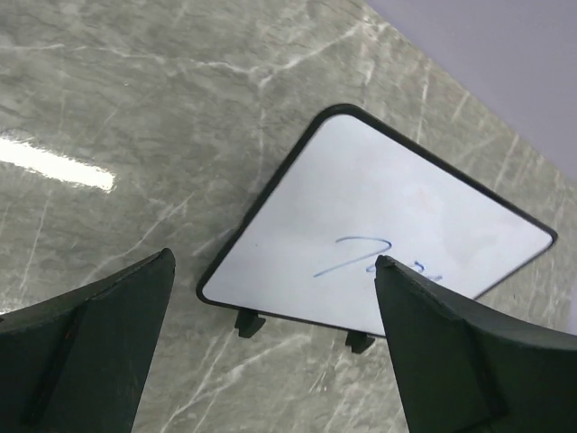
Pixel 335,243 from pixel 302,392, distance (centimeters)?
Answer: That's roughly 20.9 cm.
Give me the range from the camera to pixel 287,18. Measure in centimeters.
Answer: Somewhere near 36.6 cm.
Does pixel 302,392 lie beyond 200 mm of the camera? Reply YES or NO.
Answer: YES
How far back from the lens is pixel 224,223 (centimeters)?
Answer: Looks like 34.3 cm.
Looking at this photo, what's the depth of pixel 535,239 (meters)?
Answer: It's about 0.337 m away.
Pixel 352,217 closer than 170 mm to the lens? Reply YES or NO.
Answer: NO
